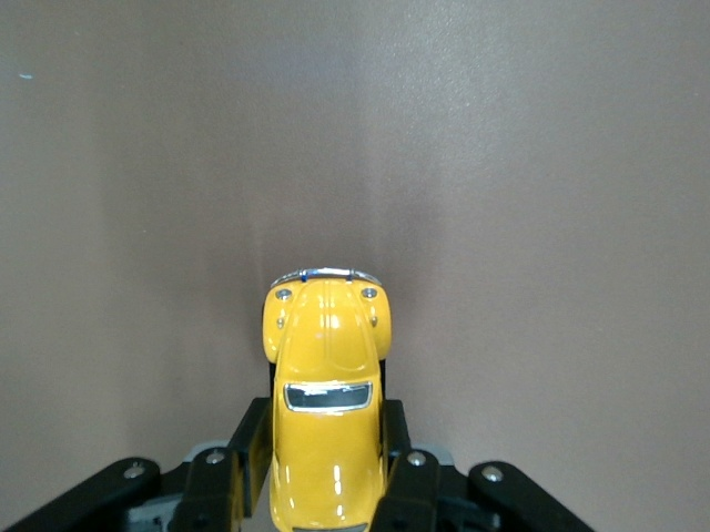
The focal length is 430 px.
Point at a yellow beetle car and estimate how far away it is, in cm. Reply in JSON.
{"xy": [326, 409], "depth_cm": 13.9}
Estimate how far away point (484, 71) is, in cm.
17.0
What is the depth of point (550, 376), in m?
0.18
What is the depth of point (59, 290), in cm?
18.1
